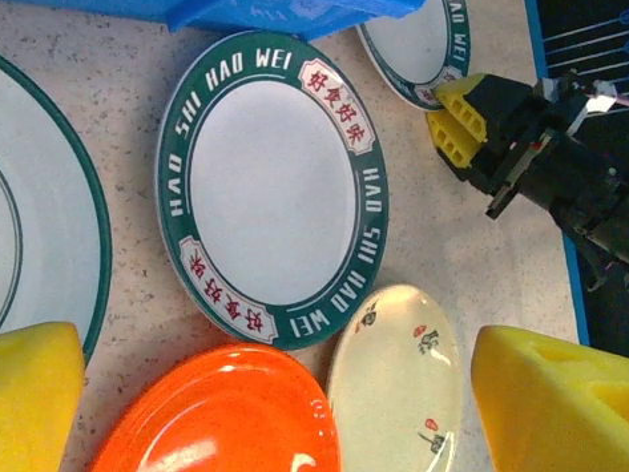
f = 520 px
Tell me: right or left, which direction moves the gripper away from the orange plate seen at [237, 415]?
Answer: right
Which way should the gripper move sideways to get away from the white lettered plate seen at [394, 382], left or right?
Answer: left
As seen in this image, should the gripper go up or down to move away from the white lettered plate seen at [394, 382]?
Answer: up
